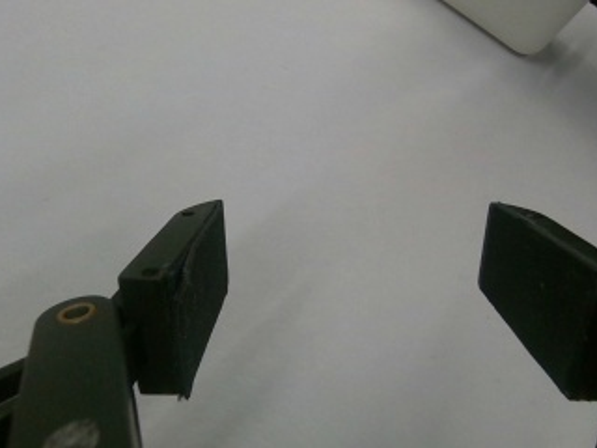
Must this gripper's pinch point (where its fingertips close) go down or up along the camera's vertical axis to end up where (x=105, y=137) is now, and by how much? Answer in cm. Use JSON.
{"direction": "up", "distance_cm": 4.3}

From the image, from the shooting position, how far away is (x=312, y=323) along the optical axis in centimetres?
17.5

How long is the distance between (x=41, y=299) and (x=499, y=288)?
0.508ft

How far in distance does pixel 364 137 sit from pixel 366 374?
0.135 metres

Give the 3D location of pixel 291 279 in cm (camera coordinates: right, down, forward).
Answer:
(-0.3, 2.5, 18.2)

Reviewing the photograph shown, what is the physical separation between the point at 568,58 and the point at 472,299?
29.1 cm

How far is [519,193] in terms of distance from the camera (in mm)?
252

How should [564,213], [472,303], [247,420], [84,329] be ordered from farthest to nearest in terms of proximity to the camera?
1. [564,213]
2. [472,303]
3. [247,420]
4. [84,329]

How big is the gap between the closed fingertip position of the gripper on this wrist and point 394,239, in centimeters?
10.4

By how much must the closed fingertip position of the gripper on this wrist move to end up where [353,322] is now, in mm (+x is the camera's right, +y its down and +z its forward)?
(11, 42, 69)

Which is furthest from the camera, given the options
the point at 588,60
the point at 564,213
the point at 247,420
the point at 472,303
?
the point at 588,60

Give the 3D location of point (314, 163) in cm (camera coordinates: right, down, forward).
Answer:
(0.9, -3.3, 22.0)

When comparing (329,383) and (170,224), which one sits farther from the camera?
(329,383)

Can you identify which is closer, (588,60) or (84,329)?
(84,329)

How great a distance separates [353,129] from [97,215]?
145mm

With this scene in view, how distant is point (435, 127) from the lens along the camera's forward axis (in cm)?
26.2

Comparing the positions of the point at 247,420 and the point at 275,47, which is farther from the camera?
the point at 275,47

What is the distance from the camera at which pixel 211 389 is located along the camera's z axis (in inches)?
5.97

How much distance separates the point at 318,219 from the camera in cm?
20.2

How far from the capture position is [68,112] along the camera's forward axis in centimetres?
19.6

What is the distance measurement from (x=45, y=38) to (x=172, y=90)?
0.229 feet

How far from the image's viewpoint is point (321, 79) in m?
0.256

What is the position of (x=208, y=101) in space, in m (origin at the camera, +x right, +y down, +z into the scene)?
(-0.049, -0.067, 0.222)

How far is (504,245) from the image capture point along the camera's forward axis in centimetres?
9.8

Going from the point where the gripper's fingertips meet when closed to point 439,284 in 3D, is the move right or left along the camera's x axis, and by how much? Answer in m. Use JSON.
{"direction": "right", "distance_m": 0.057}

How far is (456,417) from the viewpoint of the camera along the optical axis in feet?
0.557

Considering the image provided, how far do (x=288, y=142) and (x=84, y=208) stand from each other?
0.105m
